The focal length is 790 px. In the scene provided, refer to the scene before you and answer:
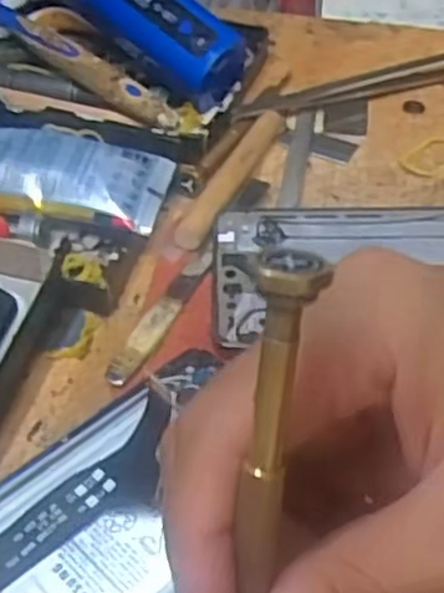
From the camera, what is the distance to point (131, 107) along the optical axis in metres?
0.37

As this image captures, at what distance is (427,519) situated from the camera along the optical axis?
0.16 meters

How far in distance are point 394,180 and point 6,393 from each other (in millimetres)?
199

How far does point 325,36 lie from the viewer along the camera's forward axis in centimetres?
45.6

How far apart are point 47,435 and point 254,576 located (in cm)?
13.0

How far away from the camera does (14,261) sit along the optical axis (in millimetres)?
300

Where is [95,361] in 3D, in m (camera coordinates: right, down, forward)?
(-0.047, 0.025, 0.295)

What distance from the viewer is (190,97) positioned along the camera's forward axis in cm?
39.5

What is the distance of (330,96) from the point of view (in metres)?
0.40

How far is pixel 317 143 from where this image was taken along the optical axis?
0.38m

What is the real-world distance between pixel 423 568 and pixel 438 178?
248 millimetres

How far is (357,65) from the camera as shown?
446mm

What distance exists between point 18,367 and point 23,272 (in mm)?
36

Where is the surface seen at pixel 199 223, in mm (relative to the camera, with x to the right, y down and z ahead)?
(-9, -29, 327)

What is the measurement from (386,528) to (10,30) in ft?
1.11

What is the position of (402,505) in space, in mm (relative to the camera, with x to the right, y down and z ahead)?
(39, 45, 165)

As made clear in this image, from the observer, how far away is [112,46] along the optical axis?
42.5cm
